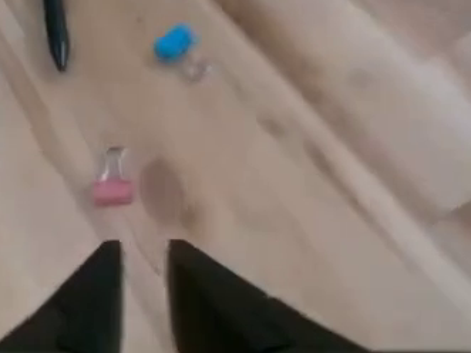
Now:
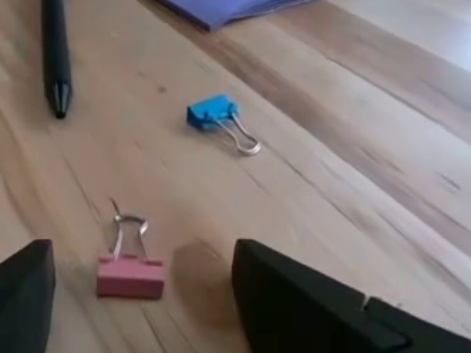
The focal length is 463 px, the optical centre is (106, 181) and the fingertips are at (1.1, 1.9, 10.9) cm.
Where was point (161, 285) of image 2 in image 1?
[131, 195]
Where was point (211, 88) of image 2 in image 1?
[177, 13]
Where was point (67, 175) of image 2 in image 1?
[72, 119]
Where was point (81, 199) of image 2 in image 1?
[82, 140]
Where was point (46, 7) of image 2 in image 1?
out of view
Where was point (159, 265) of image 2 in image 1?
[130, 182]
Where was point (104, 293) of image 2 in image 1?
[98, 205]
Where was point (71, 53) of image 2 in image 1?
out of view
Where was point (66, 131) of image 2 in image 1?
[68, 77]
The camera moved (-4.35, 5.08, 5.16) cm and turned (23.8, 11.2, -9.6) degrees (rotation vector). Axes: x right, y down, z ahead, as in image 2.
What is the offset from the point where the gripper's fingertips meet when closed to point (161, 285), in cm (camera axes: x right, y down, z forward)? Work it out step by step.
Same point in image 1: (131, 195)
Lens distortion: small
Without the rotation = (131, 195) rotated by (-23.8, -11.2, 9.6) degrees = (16, 399)
Parallax in x = 16 - 161 = -145 px
Pixels from centre = 16 - 106 = -90 px
Depth = (focal length * move right - pixels from centre * move ahead) / parallax = (463 * (-4.35) - (-90) * 5.16) / (-145) = (-2014.05 - (-464.4)) / (-145) = -1549.65 / (-145) = 10.7 cm
Right of the camera = (x - centre x) * depth / focal length = (161 - 106) * 10.7 / 463 = 1.3 cm
Down from the camera = (y - centre y) * depth / focal length = (285 - 181) * 10.7 / 463 = 2.4 cm
Offset = (right, down, depth) - fingertips = (1.3, 2.4, 10.7) - (1.1, 1.9, 10.9) = (0.2, 0.5, -0.2) cm
Between the fingers? yes
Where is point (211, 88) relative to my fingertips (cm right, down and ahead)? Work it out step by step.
Same point in image 1: (177, 13)
Lens distortion: small
Without the rotation = (177, 13) rotated by (-23.8, -11.2, 9.6) degrees = (93, 218)
Parallax in y = 218 - 88 = 130 px
Pixels from centre = 218 - 181 = 37 px
Depth = (focal length * move down - pixels from centre * move ahead) / parallax = (463 * 5.08 - 37 * 5.16) / 130 = (2352.04 - 190.92) / 130 = 2161.12 / 130 = 16.6 cm
Right of the camera = (x - centre x) * depth / focal length = (211 - 106) * 16.6 / 463 = 3.8 cm
Down from the camera = (y - centre y) * depth / focal length = (88 - 181) * 16.6 / 463 = -3.3 cm
Offset = (right, down, depth) - fingertips = (3.8, -3.3, 16.6) - (1.1, 1.9, 10.9) = (2.7, -5.2, 5.7) cm
Between the fingers? no
